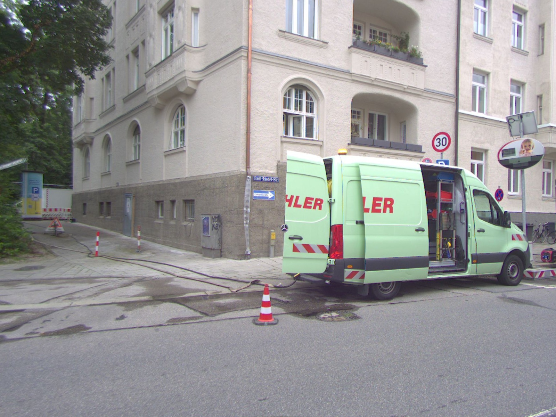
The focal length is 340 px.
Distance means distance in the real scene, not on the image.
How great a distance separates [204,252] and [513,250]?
897 cm

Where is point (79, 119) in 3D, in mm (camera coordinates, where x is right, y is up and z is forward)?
(-13994, 6025, 24359)

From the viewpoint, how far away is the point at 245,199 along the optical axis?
11.2m

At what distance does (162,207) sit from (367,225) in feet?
37.5

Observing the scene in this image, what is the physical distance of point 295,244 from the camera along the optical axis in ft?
18.6

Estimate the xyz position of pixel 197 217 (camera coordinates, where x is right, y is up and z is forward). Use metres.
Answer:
(-3.03, -0.33, 12.99)

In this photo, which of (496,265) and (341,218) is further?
(496,265)

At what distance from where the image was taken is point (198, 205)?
1292 centimetres

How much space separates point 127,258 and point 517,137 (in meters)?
12.2

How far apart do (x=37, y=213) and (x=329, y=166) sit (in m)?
31.2

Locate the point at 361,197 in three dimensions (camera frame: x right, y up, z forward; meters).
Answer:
(1.47, 0.19, 6.00)

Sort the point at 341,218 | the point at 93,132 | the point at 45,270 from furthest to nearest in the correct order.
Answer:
the point at 93,132
the point at 45,270
the point at 341,218

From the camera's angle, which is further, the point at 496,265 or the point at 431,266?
the point at 496,265

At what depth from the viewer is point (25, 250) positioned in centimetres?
1284

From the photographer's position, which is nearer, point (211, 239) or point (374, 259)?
point (374, 259)

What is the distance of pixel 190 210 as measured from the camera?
13872mm

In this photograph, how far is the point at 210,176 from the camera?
40.1ft

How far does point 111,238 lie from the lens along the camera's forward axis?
654 inches

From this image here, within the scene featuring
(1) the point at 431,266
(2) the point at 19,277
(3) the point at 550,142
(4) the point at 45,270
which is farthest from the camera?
(3) the point at 550,142

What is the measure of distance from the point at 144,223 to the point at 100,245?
99.7 inches

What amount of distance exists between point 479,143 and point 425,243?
12.4 metres

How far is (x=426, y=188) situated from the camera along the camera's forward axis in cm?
815

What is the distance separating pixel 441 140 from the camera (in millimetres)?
9981
